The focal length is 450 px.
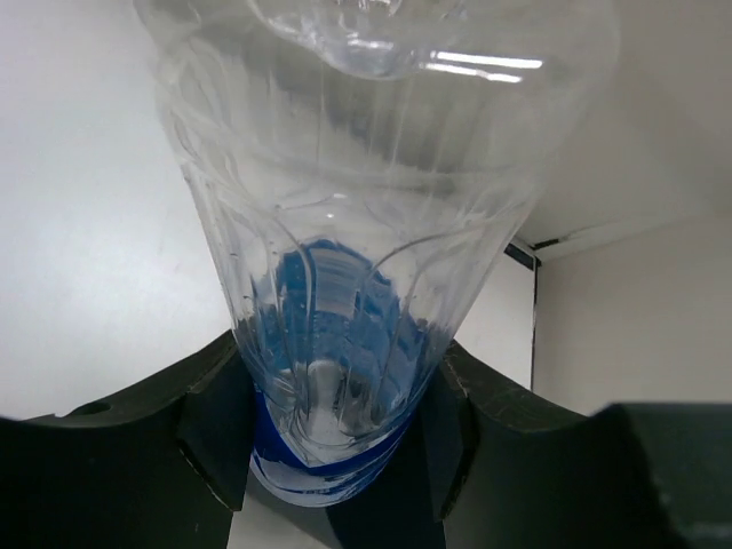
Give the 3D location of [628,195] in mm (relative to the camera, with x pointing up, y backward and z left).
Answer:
(153, -812, -495)

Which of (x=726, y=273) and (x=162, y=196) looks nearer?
(x=162, y=196)

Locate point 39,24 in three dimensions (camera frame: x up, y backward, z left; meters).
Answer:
(0.294, -0.514, 0.368)

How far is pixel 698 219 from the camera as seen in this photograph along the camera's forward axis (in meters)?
0.820

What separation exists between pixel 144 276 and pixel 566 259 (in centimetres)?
88.4

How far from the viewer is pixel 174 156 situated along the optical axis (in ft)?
1.876

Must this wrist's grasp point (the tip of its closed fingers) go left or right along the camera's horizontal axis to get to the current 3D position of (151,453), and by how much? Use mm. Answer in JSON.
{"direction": "left", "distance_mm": 28}

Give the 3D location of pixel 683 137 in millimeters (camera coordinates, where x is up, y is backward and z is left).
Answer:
(214, -675, -496)

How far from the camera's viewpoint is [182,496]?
0.265ft

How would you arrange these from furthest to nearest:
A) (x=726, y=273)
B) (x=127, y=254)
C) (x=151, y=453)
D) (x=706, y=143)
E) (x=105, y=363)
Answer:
(x=726, y=273), (x=706, y=143), (x=127, y=254), (x=105, y=363), (x=151, y=453)

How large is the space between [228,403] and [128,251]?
0.476 metres

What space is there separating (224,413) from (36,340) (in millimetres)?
453

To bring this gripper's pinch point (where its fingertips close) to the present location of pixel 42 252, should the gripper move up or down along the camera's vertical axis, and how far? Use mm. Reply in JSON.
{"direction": "up", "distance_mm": 45}

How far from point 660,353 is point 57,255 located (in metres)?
0.926

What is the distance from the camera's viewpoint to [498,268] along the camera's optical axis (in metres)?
0.915

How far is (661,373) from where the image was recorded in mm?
775

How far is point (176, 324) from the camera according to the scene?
1.735 feet

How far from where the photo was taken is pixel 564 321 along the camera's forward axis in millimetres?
968

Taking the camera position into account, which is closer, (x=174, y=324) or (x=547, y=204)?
(x=174, y=324)

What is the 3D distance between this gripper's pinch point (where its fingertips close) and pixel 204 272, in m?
0.453

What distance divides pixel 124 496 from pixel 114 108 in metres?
0.596

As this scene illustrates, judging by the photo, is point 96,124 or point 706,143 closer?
point 96,124

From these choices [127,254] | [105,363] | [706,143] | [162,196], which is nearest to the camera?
[105,363]

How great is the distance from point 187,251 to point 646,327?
80.3 cm

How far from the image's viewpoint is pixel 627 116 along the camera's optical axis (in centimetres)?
66.4

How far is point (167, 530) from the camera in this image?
3.07 inches

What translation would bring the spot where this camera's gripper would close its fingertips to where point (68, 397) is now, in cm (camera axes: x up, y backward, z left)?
(-10.4, -30.3, 28.9)
